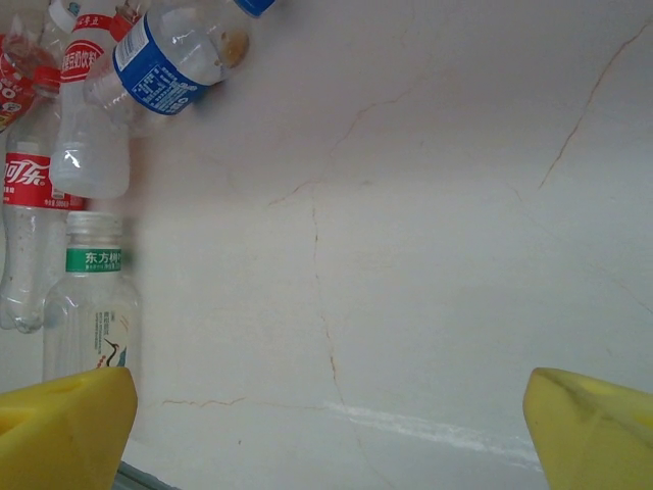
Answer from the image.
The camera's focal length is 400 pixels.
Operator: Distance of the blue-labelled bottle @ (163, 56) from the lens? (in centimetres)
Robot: 24.2 cm
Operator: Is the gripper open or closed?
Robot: The gripper is open.
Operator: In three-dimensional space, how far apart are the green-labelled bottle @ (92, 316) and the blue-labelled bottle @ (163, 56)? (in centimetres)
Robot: 19.8 cm
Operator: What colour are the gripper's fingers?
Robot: Yellow
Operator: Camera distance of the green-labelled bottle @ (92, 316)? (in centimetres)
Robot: 30.6 cm
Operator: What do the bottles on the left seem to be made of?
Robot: They seem to be made of clear plastic.
